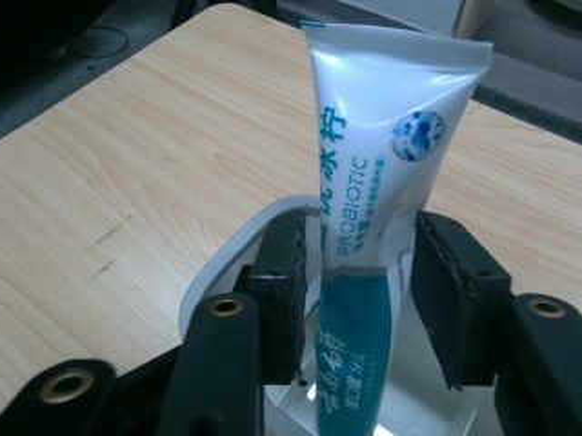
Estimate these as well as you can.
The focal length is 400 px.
| depth of the spot at column 162, row 318 | 10.0 inches |
| depth of the spot at column 115, row 73 | 15.6 inches |
| depth of the spot at column 375, row 89 | 3.0 inches |
